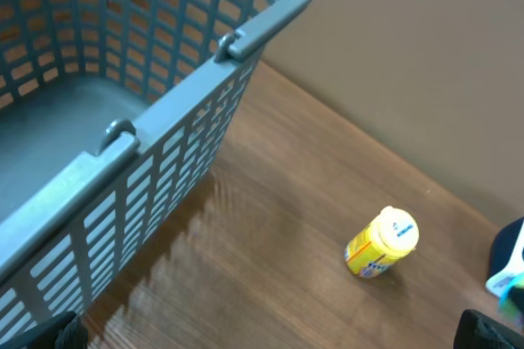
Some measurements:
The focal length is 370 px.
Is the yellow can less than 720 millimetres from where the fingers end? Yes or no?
yes
